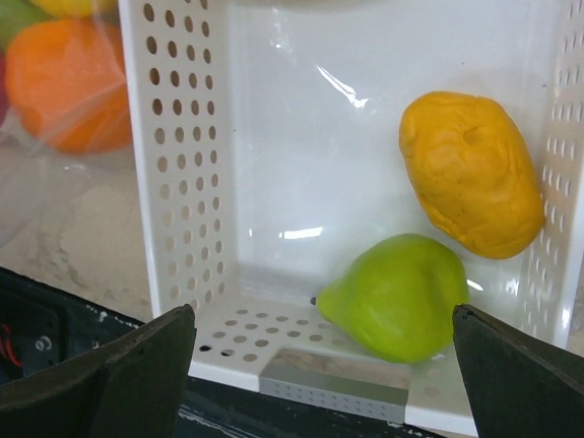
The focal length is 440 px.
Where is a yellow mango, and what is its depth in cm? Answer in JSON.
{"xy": [471, 174], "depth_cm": 19.7}
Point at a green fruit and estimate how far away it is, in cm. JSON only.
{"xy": [400, 291], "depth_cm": 21.7}
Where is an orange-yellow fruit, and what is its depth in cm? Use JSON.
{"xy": [68, 96], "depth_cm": 22.3}
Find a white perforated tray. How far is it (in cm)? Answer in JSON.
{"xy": [277, 77], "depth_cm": 27.4}
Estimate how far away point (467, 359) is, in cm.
13.8
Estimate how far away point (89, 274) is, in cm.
37.4
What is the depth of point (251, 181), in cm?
29.9
